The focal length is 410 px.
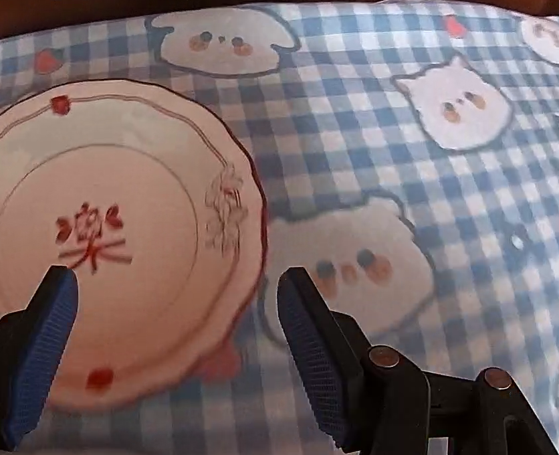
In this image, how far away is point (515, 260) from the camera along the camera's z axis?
23.4 centimetres

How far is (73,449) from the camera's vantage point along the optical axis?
0.158m

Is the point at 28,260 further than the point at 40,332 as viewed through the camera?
Yes

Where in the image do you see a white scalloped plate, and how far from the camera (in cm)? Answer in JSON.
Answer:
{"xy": [113, 168], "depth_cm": 20.9}

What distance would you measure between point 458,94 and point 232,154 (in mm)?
195

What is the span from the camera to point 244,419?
0.587ft

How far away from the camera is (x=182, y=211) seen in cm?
20.5

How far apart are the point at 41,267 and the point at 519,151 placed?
324 millimetres

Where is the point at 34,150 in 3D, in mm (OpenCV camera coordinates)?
(-135, -41, 196)

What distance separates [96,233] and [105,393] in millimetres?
86

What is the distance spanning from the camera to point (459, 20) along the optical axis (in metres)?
0.303

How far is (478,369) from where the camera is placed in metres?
0.204

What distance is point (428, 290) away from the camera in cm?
21.9

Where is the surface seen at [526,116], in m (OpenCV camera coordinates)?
(0.210, -0.079, 0.288)

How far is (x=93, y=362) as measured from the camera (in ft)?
0.526

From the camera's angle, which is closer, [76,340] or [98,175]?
[76,340]

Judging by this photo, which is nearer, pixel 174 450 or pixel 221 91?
pixel 174 450

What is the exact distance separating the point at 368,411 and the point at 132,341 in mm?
129
